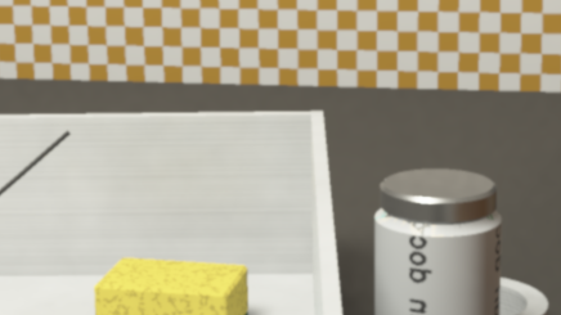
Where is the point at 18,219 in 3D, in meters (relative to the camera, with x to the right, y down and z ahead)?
(-0.186, 0.044, 1.059)

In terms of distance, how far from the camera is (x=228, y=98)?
1641 mm

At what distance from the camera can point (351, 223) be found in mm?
1195

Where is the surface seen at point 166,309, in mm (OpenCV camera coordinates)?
(-71, 94, 933)

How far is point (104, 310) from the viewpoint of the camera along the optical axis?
0.94 meters

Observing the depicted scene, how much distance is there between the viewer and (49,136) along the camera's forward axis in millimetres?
1044

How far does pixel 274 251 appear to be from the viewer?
106.4cm

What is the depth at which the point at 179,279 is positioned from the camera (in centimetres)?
94.7

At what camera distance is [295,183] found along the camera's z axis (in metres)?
1.05

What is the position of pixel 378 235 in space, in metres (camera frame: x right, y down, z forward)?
(0.055, 0.044, 0.845)

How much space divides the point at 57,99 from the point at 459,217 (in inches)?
35.44

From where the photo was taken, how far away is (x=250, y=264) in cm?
106.7

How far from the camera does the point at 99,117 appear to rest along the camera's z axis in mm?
1040
